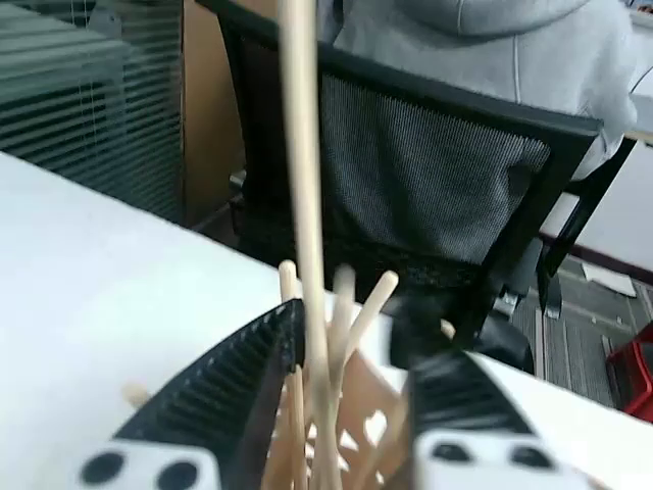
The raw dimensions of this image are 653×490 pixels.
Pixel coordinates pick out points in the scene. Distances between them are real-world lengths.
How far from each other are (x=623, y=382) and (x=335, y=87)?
1342 millimetres

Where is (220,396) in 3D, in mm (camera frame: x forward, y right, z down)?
(94, -20, 32)

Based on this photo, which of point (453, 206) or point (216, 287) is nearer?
point (216, 287)

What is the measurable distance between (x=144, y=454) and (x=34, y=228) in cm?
43.0

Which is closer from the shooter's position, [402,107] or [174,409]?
[174,409]

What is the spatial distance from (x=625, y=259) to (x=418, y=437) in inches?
85.09

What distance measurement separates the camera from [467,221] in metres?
0.55

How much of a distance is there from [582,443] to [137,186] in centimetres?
96.7

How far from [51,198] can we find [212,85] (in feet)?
2.02

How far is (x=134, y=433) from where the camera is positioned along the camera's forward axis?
0.274 ft

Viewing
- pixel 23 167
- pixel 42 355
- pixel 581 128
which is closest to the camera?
pixel 42 355

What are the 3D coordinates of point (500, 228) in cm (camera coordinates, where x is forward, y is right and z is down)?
(53.9, 20.8, -1.2)

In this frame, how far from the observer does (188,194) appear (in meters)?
1.13

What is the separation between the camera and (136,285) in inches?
15.56

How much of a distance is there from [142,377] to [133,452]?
10.88 inches

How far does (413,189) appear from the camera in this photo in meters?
0.55

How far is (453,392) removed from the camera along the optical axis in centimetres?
9.2

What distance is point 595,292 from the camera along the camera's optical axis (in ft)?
5.60

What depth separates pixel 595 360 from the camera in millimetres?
1434

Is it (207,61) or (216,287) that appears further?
(207,61)

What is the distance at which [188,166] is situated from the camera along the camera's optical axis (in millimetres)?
1089

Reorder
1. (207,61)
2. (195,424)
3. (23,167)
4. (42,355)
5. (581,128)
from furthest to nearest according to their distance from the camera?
(207,61)
(23,167)
(581,128)
(42,355)
(195,424)

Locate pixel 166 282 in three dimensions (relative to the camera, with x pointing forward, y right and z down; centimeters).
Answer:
(40.4, -13.4, 3.8)
